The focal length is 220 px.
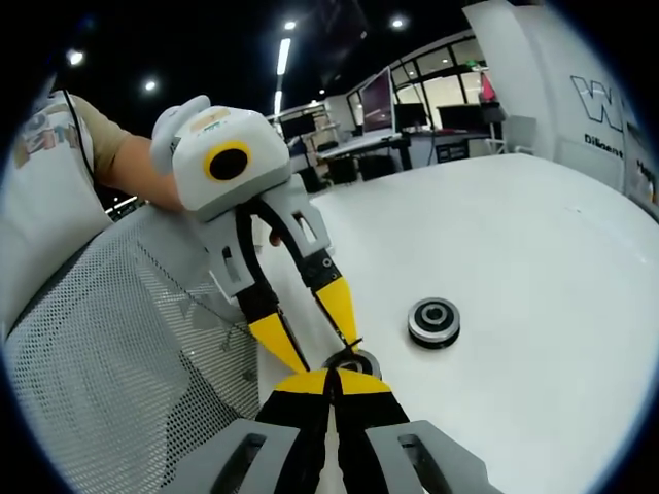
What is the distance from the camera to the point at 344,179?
2965mm

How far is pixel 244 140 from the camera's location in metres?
0.101

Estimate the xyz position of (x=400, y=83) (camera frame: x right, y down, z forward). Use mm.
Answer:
(1268, -3323, 2923)

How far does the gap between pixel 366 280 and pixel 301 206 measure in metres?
0.122

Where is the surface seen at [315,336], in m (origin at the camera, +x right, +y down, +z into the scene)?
(-0.015, 0.068, 0.190)

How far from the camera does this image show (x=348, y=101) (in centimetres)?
378.1

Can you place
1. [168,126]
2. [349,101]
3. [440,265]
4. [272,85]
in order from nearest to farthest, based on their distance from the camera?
[168,126] → [440,265] → [272,85] → [349,101]

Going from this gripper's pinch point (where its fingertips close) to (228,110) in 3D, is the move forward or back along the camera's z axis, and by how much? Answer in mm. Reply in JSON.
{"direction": "back", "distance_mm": 26}

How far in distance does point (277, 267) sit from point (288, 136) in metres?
3.068

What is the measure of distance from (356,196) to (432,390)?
1.426 feet

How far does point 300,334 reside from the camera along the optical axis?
196mm

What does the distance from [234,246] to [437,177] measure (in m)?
0.516

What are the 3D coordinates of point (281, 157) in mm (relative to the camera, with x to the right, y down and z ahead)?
(-31, -64, 121)

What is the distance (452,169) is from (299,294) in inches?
21.79

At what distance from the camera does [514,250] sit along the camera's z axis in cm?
19.7

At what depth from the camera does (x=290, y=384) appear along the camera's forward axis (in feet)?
0.269

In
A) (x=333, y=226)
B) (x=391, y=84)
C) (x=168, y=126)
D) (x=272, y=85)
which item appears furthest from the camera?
(x=272, y=85)

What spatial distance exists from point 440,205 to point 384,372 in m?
0.307

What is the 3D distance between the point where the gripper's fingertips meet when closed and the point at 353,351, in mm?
19

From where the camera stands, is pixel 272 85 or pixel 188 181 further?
pixel 272 85

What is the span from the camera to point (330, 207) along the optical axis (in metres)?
0.466

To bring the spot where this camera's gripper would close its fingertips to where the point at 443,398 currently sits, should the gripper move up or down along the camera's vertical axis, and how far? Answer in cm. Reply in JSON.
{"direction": "down", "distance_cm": 3.1}

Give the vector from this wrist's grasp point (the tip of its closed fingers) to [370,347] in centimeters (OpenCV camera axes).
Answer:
(2.7, 0.8, 4.0)

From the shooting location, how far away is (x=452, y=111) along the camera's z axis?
6.676 feet

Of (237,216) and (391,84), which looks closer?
(237,216)

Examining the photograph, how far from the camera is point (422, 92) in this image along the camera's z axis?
8.394 feet

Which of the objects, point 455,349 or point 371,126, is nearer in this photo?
point 455,349
